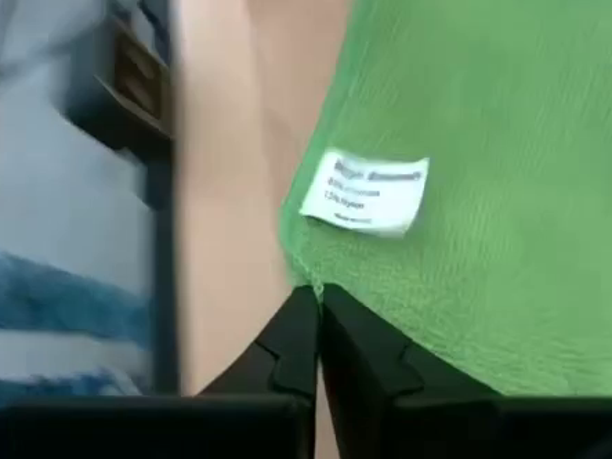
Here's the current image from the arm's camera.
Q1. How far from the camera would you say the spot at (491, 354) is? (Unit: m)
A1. 0.128m

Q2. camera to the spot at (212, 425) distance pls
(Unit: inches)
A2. 1.4in

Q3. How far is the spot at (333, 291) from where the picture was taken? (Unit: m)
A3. 0.102m

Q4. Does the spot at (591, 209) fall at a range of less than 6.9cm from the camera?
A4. no

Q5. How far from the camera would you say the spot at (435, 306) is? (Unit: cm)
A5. 13.7cm

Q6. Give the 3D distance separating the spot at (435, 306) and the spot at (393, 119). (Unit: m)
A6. 0.072m

